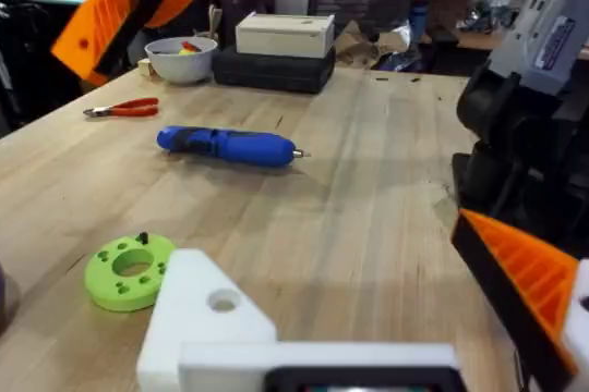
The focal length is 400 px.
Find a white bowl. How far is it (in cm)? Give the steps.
Location: (185, 69)
Endpoints: (149, 60), (211, 60)
Span in pixels = 211 - 149 = 62 px
True span ≈ 12.4 cm
Distance = focal length × true span / span in pixels = 400 × 12.4 / 62 = 80.0 cm
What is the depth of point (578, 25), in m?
0.348
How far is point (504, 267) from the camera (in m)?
0.172
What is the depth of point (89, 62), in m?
0.284
